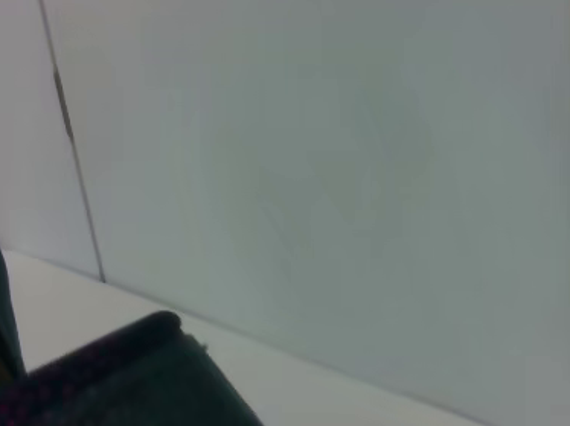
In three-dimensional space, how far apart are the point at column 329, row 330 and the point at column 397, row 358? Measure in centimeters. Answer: 4.4
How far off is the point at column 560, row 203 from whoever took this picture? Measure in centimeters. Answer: 36.0
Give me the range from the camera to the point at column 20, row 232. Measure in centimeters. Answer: 69.5
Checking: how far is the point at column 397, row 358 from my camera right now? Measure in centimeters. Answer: 45.9
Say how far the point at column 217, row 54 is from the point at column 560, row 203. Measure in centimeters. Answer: 19.6
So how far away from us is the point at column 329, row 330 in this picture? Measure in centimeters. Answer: 48.8
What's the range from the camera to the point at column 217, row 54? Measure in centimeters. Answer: 47.0
